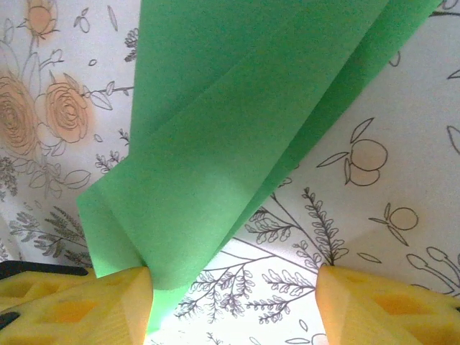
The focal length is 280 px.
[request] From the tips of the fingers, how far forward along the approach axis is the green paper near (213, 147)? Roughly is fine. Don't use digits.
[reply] ten millimetres
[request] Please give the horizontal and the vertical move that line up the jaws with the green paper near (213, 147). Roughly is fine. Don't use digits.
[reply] seven millimetres to the left; forty-three millimetres up
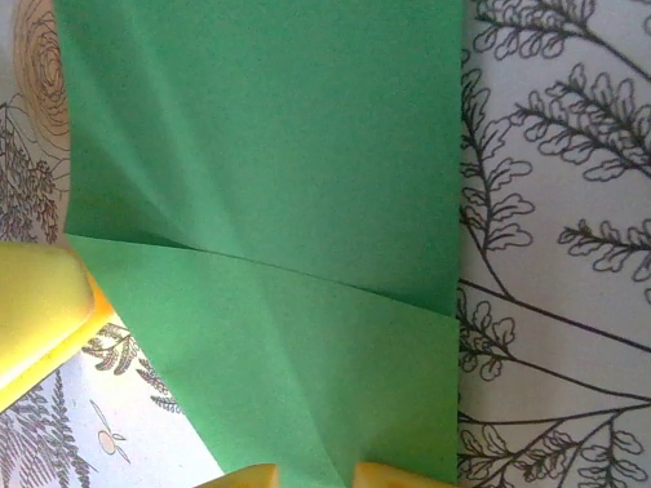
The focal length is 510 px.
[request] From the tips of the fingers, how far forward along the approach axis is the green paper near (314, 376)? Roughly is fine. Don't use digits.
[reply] seven millimetres
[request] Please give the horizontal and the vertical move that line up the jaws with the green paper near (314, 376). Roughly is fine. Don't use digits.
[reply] one millimetre to the left; twenty millimetres up
